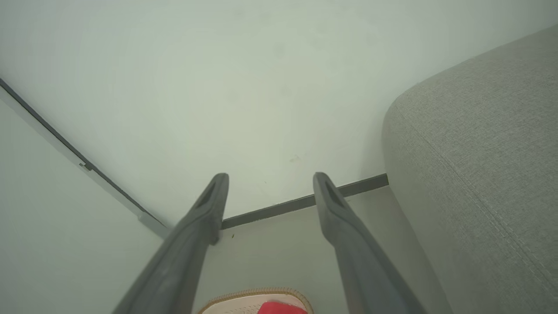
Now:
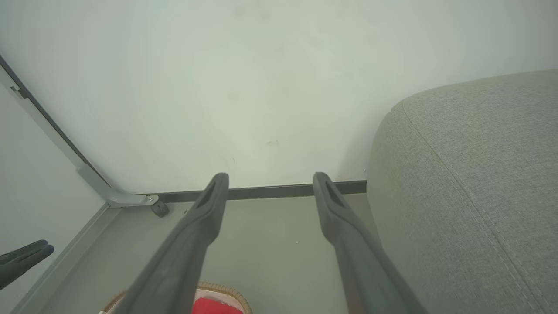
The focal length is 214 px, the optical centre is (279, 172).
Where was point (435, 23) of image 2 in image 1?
[406, 29]
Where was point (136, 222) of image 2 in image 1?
hidden
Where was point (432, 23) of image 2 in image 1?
[404, 29]
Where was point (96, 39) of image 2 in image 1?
[140, 113]
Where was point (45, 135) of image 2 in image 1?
[111, 196]
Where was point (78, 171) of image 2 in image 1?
[141, 219]
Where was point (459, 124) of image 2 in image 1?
[441, 112]
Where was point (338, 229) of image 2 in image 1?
on the gripper
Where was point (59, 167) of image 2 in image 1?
[126, 219]
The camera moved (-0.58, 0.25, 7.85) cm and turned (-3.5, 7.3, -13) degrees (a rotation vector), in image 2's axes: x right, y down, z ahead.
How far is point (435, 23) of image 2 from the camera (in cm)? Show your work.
In image 1: (406, 29)
Lens distortion: too large to triangulate
Estimated depth: about 34.8 cm
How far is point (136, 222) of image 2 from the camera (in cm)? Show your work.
In image 1: hidden, so can't triangulate
Estimated depth: about 76.6 cm
